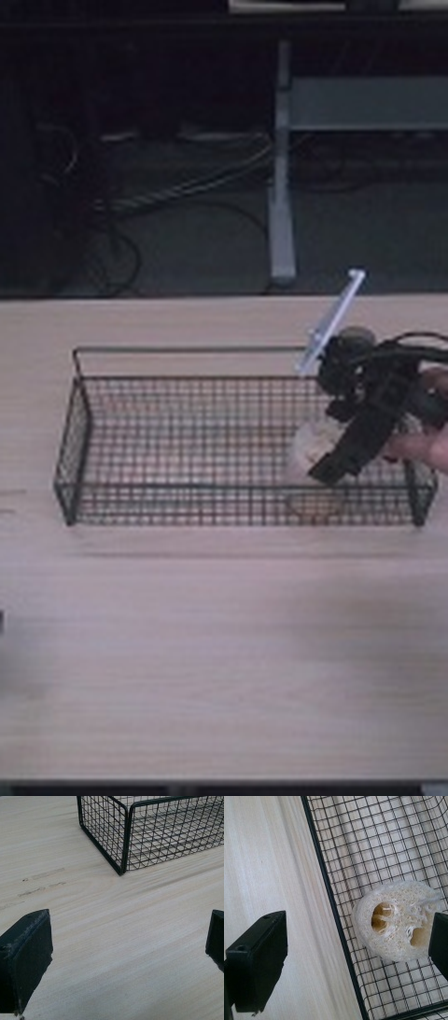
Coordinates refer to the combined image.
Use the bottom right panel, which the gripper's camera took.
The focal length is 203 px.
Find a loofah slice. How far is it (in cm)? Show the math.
Location: (397, 921)
Opposite edges: (382, 957), (407, 880)
Span in the image = √((407 − 382)² + (957 − 880)²) = 81 px
Real span ≈ 5.9 cm
Depth = focal length × real span / span in the image = 203 × 5.9 / 81 = 14.8 cm
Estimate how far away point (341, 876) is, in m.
0.233
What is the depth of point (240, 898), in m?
0.235
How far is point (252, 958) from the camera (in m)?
0.065
